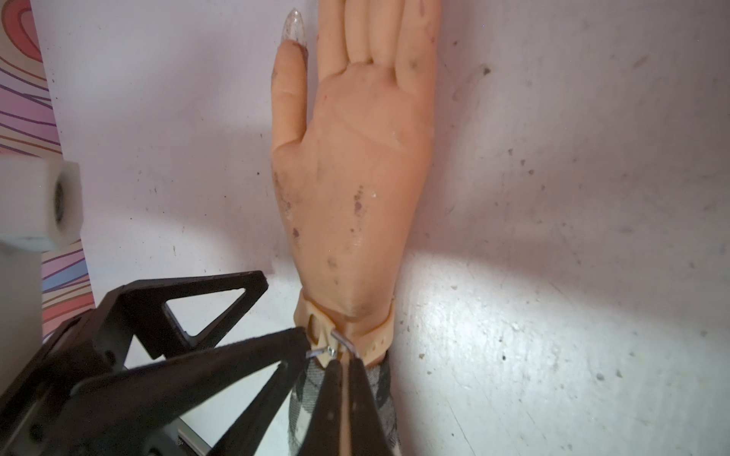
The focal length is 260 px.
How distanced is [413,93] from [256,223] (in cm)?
14.5

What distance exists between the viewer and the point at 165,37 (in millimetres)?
217

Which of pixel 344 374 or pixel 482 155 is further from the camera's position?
pixel 482 155

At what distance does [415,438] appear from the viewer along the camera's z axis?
6.29 inches

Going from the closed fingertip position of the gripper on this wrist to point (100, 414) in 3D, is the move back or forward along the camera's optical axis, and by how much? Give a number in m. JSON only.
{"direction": "back", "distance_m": 0.020}

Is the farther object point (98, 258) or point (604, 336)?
point (98, 258)

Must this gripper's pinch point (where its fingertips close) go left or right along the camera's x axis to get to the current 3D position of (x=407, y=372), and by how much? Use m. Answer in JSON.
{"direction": "right", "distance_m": 0.032}

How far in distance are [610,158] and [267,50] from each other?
0.602ft

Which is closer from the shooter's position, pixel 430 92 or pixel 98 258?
pixel 430 92

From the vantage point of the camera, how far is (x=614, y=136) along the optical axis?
3.62 inches

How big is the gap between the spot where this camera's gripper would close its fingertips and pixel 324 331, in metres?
0.031

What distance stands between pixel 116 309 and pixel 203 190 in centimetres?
11.1

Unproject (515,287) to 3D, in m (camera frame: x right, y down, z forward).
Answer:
(0.074, 0.025, 0.117)

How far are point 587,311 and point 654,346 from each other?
0.86 inches

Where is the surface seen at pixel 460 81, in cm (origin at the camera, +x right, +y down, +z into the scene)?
(4.7, -5.9, 11.1)

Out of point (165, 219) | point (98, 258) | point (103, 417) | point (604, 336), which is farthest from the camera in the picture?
point (98, 258)

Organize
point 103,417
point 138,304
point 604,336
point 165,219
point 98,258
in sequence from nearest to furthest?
point 103,417
point 604,336
point 138,304
point 165,219
point 98,258

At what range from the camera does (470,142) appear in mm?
114

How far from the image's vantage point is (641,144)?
8.9cm

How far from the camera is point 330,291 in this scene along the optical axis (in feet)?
0.390

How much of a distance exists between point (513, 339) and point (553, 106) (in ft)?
0.315

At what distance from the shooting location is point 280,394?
11.3 cm

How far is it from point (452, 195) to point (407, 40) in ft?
0.210

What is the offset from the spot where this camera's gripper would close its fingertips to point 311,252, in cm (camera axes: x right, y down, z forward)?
(-2.0, -4.0, 2.5)

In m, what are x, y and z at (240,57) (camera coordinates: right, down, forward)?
(-0.078, -0.109, 0.176)

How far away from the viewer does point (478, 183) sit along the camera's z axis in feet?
0.379

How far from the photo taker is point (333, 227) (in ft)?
0.369
